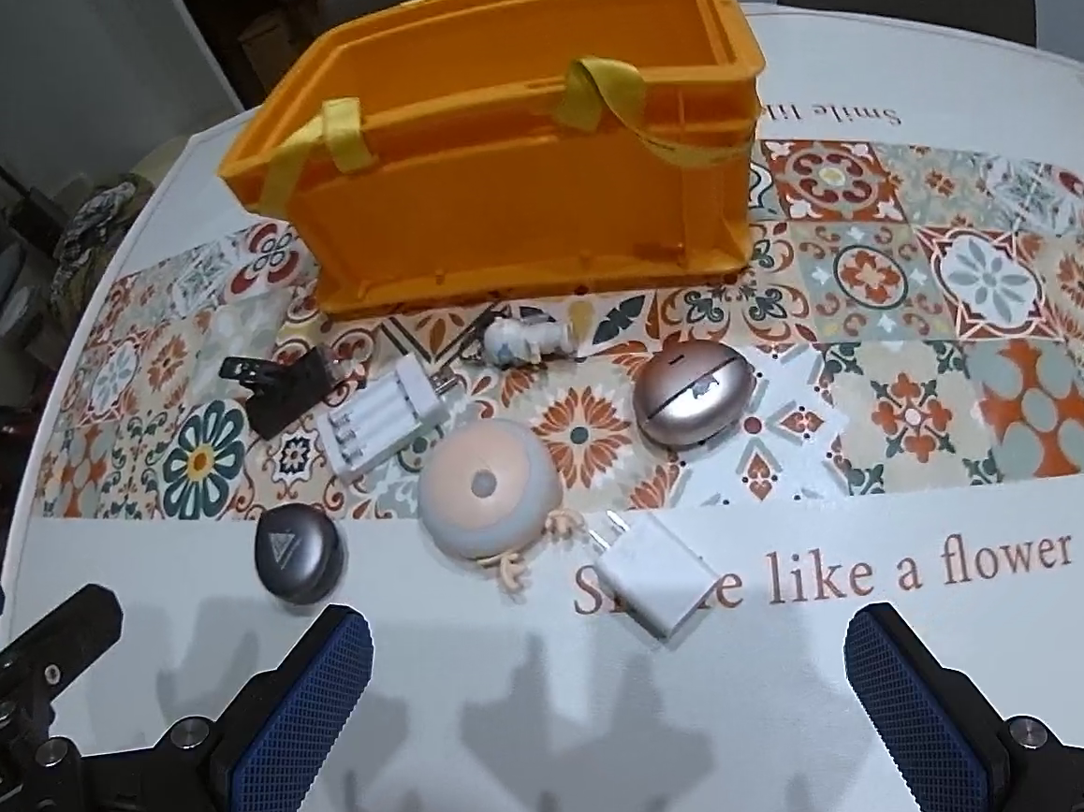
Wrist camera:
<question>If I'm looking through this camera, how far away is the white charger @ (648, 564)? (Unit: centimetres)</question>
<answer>25.0 cm</answer>
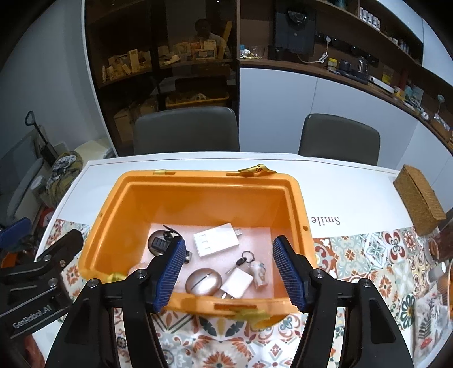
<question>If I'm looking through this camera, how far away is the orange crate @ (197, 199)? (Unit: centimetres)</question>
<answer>28.7 cm</answer>
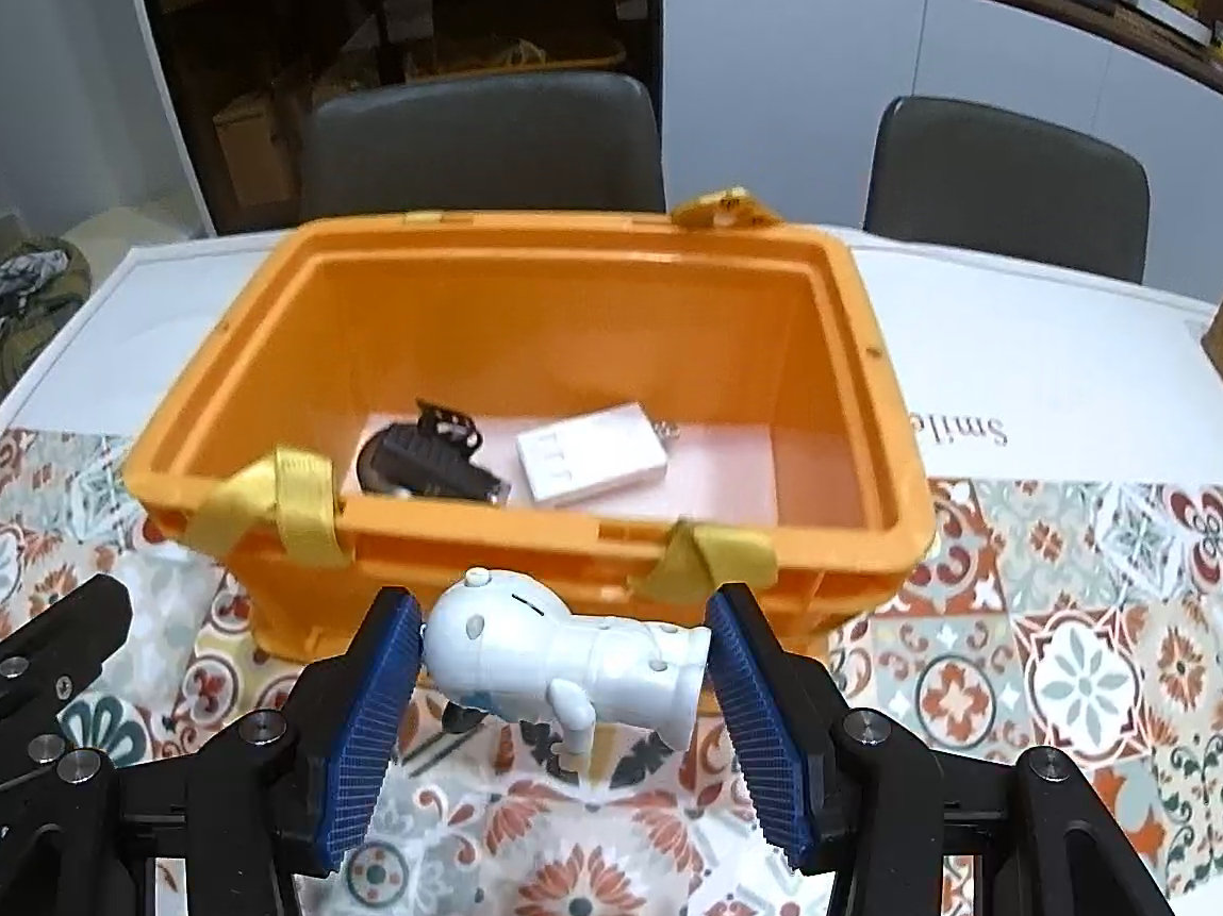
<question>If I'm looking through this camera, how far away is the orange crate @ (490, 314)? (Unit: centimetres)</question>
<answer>34.8 cm</answer>
